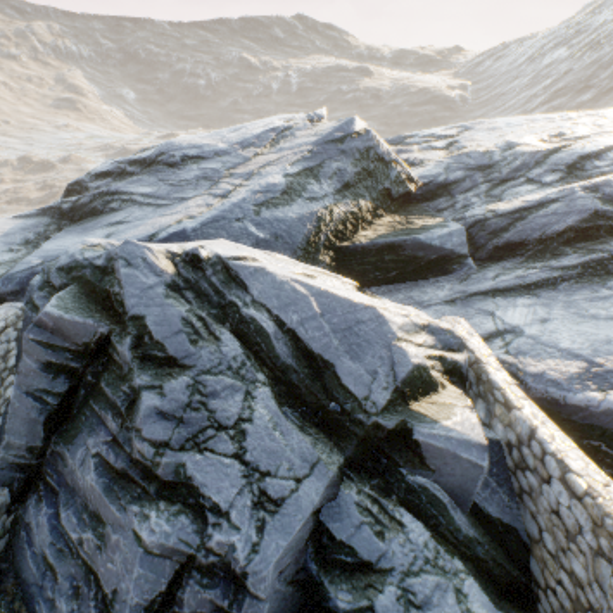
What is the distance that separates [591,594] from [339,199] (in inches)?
352

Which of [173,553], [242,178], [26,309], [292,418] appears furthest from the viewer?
[242,178]

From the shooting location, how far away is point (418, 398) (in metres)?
8.44

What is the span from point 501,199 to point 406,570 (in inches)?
432

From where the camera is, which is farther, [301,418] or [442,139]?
[442,139]

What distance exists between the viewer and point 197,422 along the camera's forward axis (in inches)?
277

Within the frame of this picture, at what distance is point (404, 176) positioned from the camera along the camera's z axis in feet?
52.5

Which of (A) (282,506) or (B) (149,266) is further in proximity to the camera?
(B) (149,266)

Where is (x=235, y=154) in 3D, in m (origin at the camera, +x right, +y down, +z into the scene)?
(-2.03, -4.33, 15.03)

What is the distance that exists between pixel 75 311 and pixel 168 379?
1.98 metres

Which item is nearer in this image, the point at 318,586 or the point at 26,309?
the point at 318,586

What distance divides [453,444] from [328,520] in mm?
1874

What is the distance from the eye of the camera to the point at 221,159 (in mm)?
14841

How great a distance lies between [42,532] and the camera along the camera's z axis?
26.7ft

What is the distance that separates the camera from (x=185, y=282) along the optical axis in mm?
8287

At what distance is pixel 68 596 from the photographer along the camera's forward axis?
24.3 feet

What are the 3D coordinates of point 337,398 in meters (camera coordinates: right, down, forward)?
(0.37, 1.18, 7.83)

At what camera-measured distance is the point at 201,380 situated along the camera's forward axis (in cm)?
734

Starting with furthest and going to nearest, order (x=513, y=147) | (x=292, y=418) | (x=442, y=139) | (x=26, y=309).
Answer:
(x=442, y=139), (x=513, y=147), (x=26, y=309), (x=292, y=418)

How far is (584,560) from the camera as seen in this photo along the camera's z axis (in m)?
6.65

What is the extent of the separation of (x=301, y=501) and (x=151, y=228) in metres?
7.12

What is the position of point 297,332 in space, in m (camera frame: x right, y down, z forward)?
(-0.16, 0.32, 8.02)

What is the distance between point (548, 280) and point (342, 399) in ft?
24.2
